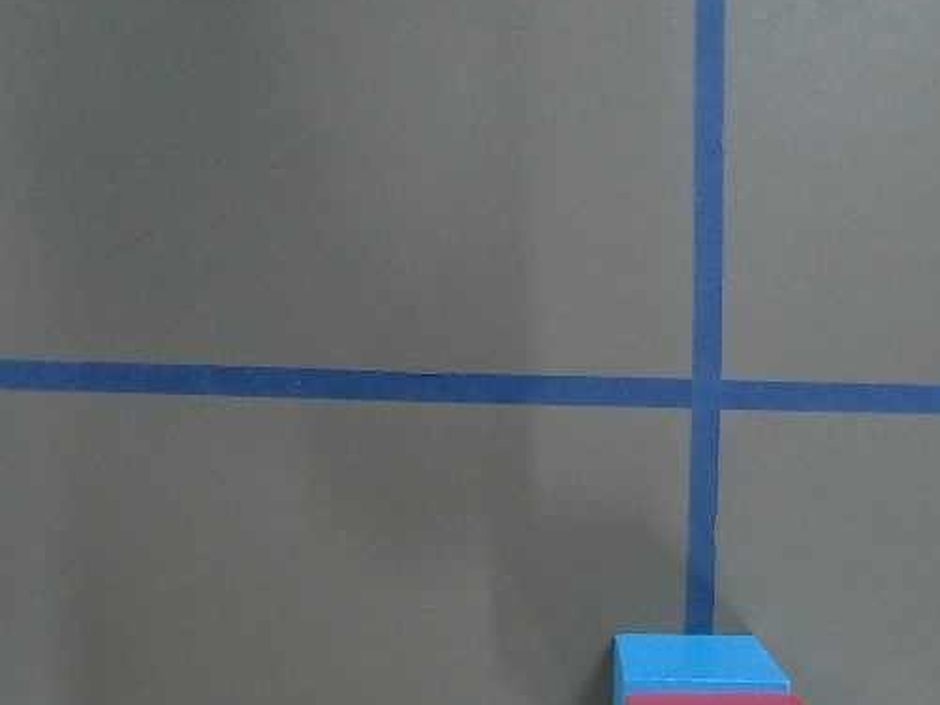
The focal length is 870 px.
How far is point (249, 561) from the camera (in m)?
0.293
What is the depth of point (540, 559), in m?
0.296
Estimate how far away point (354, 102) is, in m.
0.289
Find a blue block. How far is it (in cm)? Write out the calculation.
Pixel: (653, 664)
Edges: (613, 682), (788, 682)
Span in pixels = 788 - 613 = 175 px
Real span ≈ 5.1 cm
Distance from the camera = focal length · real span / span in pixels = 870 · 5.1 / 175 = 25.4 cm
